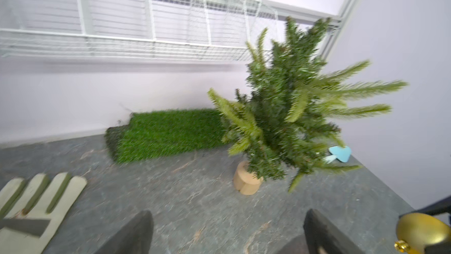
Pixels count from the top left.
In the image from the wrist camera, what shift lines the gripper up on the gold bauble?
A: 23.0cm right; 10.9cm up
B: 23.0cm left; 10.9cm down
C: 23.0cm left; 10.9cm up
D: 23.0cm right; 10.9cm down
D
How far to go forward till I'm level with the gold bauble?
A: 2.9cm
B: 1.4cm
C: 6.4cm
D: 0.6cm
C
